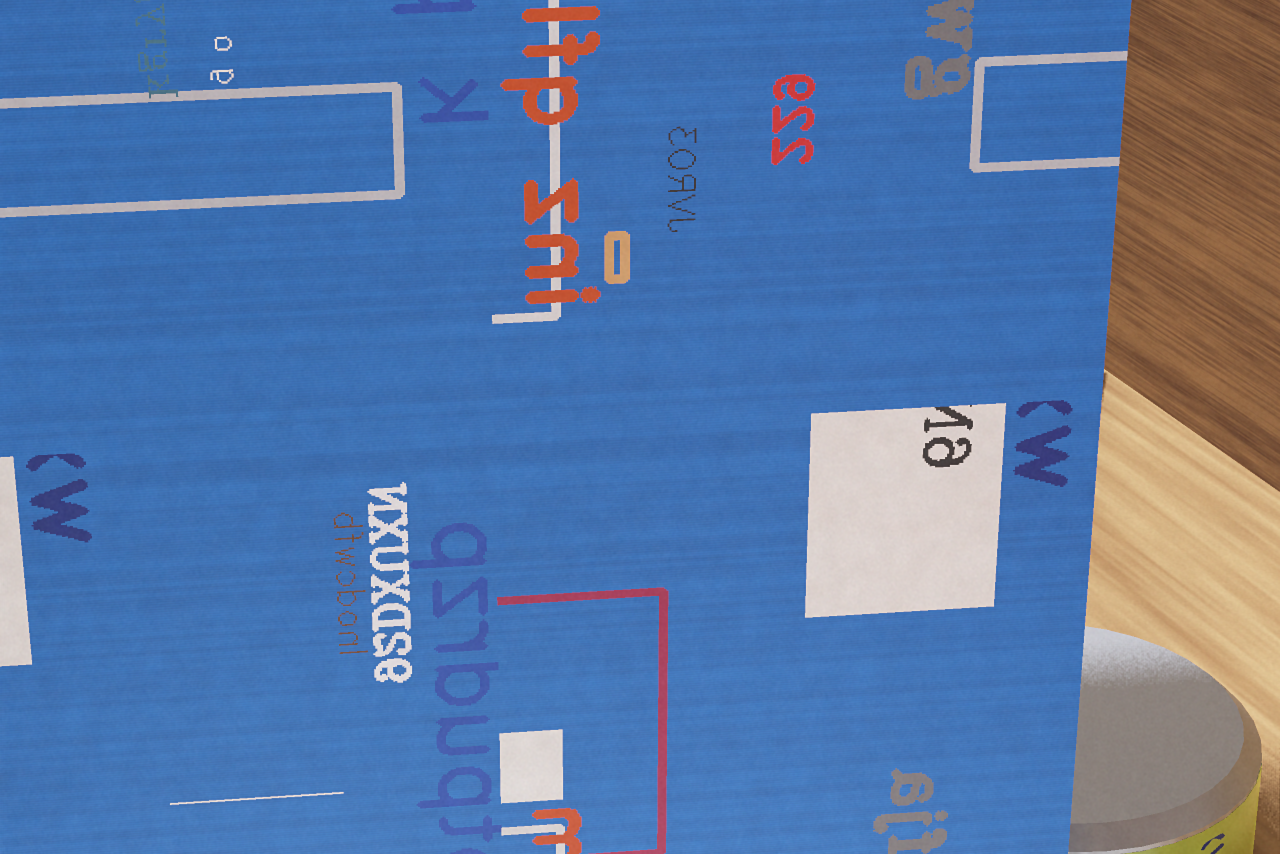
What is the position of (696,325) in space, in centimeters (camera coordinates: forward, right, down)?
(54.7, 0.9, -1.6)

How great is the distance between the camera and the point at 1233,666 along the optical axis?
2.604 ft

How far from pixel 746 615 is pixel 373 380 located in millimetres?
77

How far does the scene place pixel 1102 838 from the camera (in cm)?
67.3

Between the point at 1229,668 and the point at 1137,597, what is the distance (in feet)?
0.120

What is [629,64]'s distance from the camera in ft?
1.723

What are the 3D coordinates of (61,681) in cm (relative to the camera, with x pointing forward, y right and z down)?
(56.3, -9.5, 4.2)

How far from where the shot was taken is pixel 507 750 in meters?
0.580

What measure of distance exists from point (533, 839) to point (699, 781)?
30 mm

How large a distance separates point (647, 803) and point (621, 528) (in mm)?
54

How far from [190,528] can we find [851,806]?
0.126 metres

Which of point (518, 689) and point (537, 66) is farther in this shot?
point (518, 689)

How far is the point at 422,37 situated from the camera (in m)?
0.519

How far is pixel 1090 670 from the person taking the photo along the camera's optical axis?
72.5cm

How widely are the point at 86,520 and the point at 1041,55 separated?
0.168m

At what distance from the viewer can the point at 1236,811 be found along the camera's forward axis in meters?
0.688

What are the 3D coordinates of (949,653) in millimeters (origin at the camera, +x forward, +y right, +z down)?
(582, 52, 38)

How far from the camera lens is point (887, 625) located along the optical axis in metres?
0.577

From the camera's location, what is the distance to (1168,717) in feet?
2.325

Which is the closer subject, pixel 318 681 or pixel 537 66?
pixel 537 66
